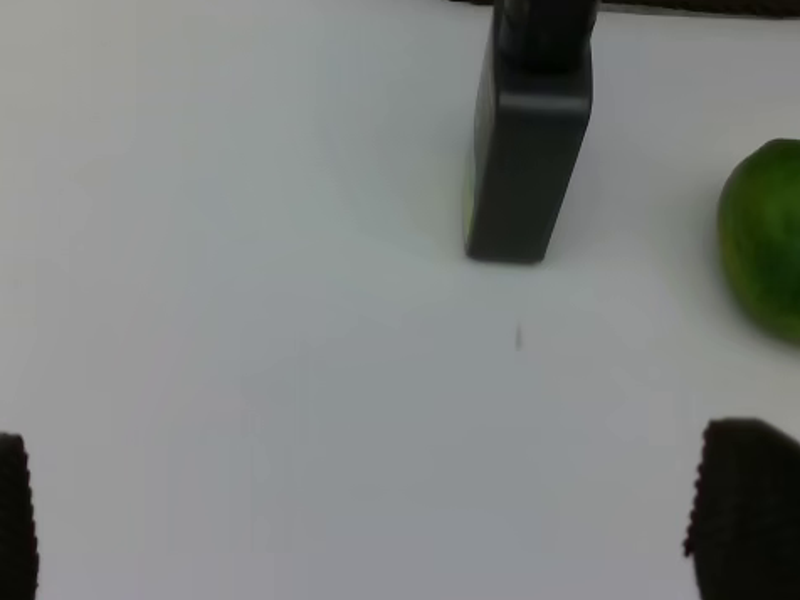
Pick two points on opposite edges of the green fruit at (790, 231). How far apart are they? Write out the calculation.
Physical size ≈ 8.0 cm
Opposite edges: (790, 140), (790, 342)
Size in the image = 342 - 140 = 202 px
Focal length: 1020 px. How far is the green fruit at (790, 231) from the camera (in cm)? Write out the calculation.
Depth = focal length * physical size / size in the image = 1020 * 8.0 / 202 = 40.4 cm
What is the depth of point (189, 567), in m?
0.358
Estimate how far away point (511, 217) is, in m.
0.399
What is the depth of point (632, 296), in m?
0.427
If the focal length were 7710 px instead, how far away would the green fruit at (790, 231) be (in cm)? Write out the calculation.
Depth = focal length * physical size / size in the image = 7710 * 8.0 / 202 = 305.3 cm
